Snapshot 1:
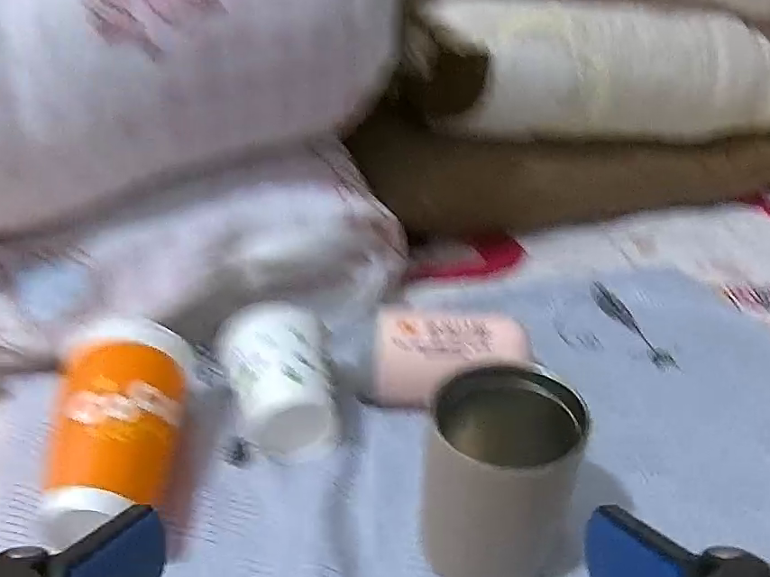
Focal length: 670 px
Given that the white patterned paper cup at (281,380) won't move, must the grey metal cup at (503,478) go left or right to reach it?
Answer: Left
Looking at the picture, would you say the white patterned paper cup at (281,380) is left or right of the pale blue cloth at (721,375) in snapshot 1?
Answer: Left
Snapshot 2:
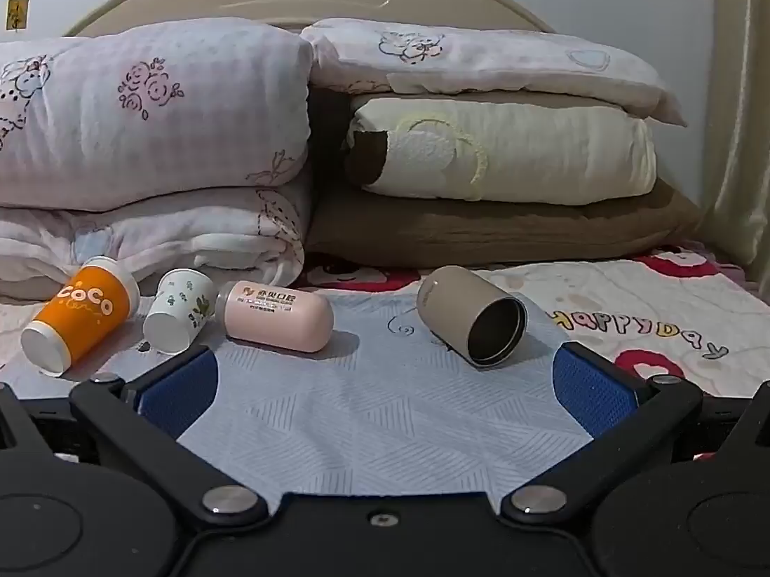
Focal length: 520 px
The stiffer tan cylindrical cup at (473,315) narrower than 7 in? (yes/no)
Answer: Yes
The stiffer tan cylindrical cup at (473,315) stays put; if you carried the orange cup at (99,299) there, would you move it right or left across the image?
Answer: Right
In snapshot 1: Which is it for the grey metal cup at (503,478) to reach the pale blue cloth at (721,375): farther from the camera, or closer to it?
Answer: Farther
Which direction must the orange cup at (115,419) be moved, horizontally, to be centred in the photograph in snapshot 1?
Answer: Right
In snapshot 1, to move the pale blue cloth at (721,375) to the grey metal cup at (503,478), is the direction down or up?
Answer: Down
